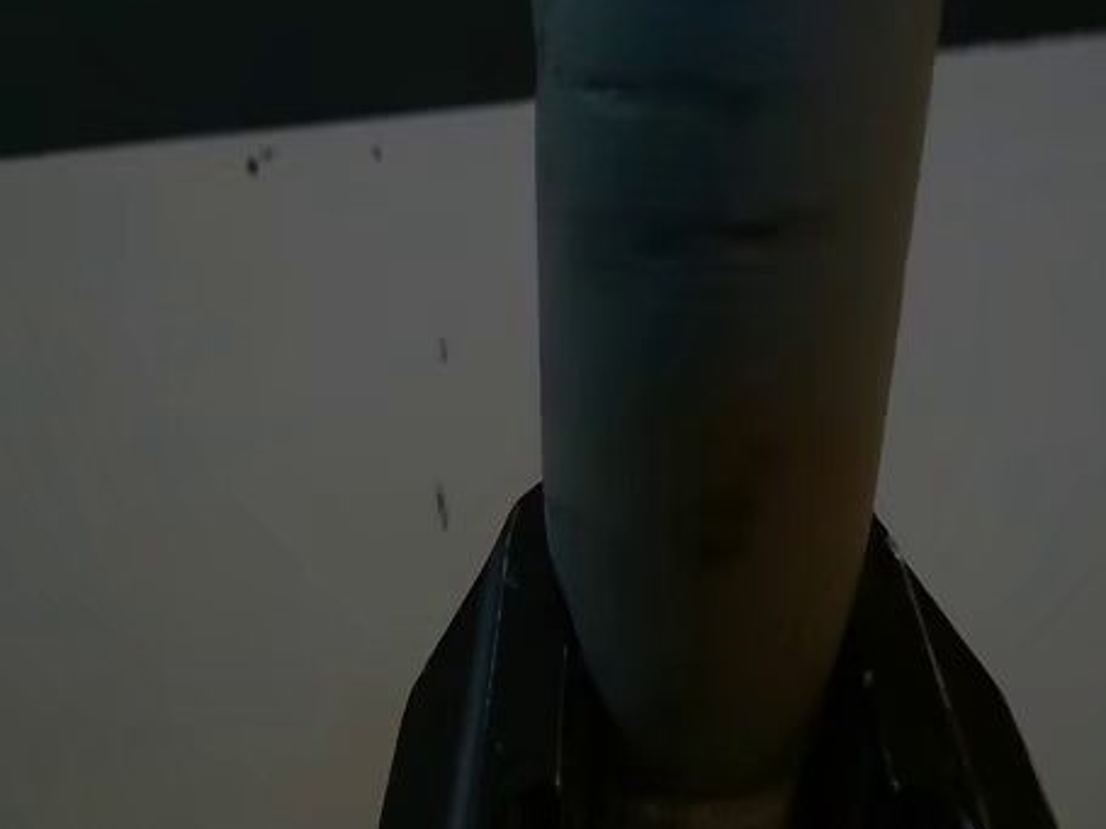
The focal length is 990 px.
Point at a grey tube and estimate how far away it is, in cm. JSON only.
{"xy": [737, 10], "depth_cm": 5.5}
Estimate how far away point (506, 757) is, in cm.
6.3
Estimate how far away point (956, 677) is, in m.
0.07
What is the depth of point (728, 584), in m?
0.06
